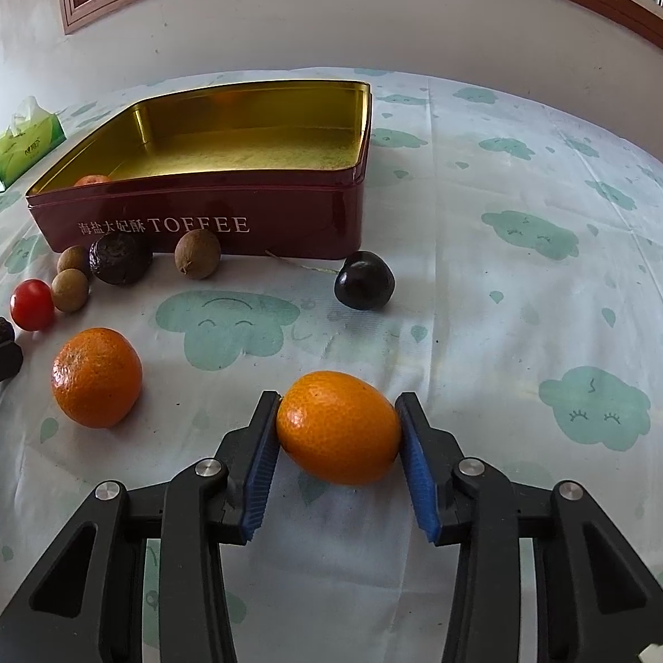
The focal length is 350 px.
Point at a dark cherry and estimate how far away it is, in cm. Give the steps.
Pixel: (366, 283)
Opposite edges: (353, 307), (378, 256)
Span in the image = sqrt((378 - 353)**2 + (307 - 256)**2) = 57 px
True span ~ 2.5 cm
Distance = focal length * true span / span in the image = 350 * 2.5 / 57 = 15.4 cm
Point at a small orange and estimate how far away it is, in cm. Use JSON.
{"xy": [338, 425], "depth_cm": 9.3}
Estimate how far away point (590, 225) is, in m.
0.210
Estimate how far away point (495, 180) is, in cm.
23.8
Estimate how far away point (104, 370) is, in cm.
10.6
